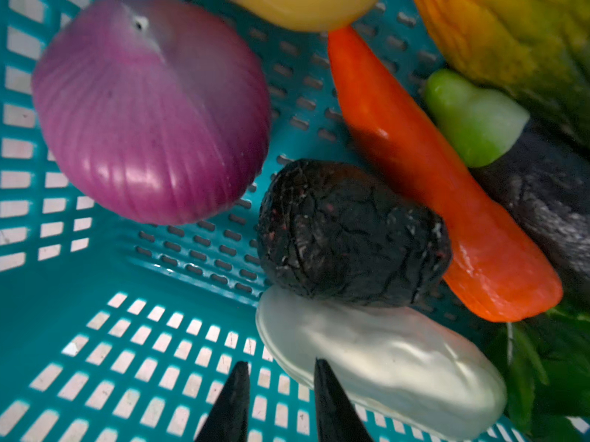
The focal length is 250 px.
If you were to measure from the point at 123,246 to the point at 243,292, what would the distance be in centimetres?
8.6

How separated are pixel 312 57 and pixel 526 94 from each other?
3.43 inches

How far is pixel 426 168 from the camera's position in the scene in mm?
100

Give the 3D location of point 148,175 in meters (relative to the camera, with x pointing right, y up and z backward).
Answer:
(-0.041, 0.012, -0.067)

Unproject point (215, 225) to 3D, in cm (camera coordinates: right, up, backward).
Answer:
(-5.1, -0.3, -15.5)

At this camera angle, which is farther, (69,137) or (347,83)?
(347,83)

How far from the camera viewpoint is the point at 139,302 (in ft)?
0.525

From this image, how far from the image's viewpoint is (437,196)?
3.92 inches

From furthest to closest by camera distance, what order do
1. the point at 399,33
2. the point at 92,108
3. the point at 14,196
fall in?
the point at 399,33, the point at 14,196, the point at 92,108

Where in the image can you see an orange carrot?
(435, 192)

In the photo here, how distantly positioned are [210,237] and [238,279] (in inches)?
1.32

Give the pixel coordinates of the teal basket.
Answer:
(14, 325)

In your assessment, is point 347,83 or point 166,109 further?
point 347,83

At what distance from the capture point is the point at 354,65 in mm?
107

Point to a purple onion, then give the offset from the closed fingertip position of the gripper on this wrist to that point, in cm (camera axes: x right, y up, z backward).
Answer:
[151,122], offset (-3.1, 7.9, 2.7)

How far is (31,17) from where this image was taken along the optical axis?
0.266 ft

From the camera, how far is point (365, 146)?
0.114 m

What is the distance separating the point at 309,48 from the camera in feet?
0.409

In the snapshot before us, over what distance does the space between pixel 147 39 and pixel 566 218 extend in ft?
0.485

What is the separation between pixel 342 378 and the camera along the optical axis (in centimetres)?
12.2
